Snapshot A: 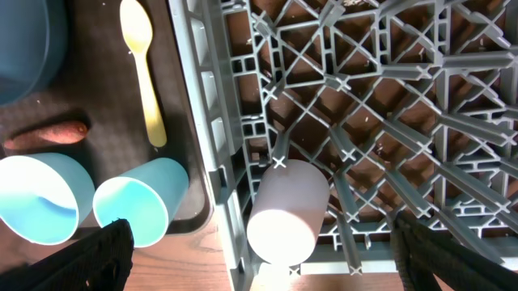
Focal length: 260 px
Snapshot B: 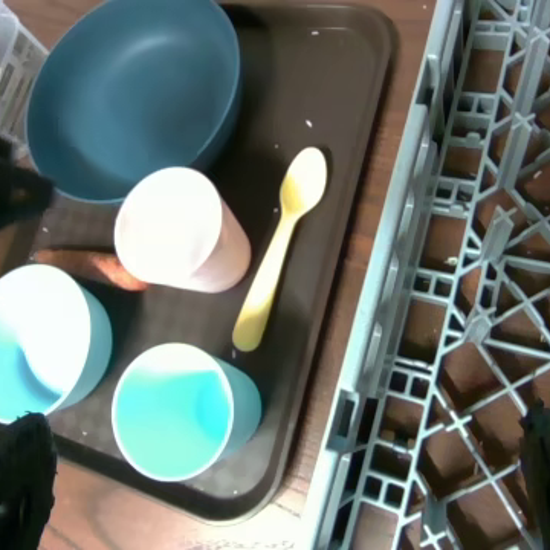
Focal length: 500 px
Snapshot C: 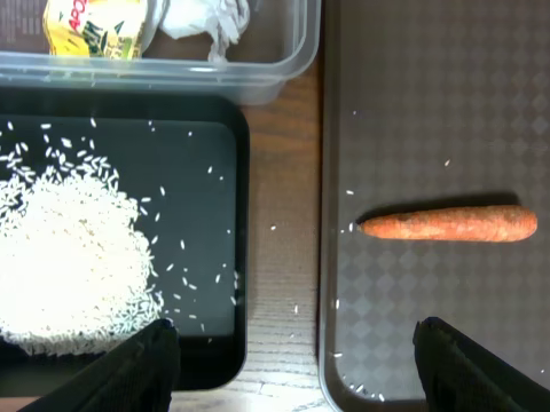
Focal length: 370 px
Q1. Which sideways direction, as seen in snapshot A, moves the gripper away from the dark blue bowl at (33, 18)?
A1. right

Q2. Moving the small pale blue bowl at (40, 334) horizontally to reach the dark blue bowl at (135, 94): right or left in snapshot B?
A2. right

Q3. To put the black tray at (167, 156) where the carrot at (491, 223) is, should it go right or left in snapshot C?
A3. right

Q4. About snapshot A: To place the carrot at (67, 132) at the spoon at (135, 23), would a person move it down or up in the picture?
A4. up

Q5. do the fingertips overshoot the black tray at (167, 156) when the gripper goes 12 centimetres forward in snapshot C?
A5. no

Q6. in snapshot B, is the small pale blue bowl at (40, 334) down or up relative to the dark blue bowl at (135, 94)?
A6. down

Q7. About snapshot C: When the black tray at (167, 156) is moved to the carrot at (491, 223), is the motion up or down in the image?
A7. down

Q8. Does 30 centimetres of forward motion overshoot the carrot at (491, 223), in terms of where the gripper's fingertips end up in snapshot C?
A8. yes

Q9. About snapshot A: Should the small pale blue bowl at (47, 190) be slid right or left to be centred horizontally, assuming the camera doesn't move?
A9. right

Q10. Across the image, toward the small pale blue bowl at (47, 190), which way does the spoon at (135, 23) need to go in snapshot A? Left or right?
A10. left

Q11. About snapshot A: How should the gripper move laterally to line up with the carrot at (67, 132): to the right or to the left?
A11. left

